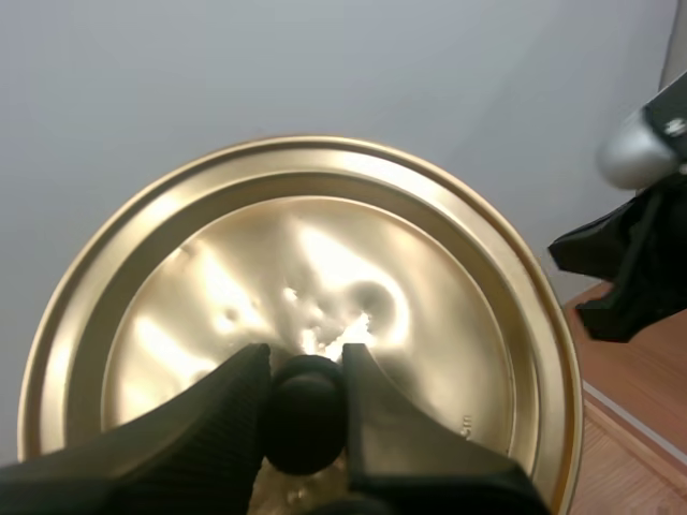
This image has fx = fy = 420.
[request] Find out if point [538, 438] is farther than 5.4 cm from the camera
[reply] Yes
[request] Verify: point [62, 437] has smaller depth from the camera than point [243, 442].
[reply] No
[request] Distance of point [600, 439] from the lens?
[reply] I'd say 51.8 cm.
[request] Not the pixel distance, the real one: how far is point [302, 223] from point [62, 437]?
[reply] Roughly 9.8 cm.
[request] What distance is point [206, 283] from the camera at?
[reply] About 13.9 cm.
